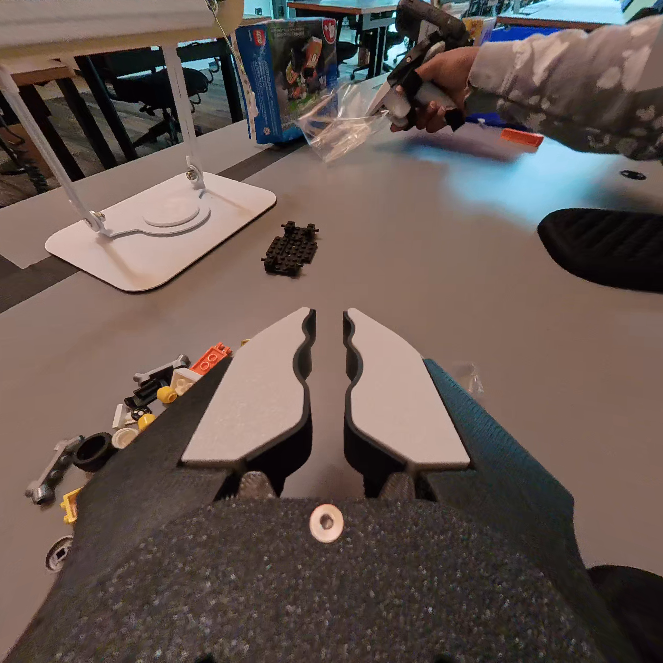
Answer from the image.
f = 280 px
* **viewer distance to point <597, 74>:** 31.3 centimeters
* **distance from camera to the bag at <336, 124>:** 47.1 centimeters
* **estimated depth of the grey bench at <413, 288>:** 27.1 centimeters
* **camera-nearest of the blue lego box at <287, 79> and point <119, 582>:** point <119, 582>
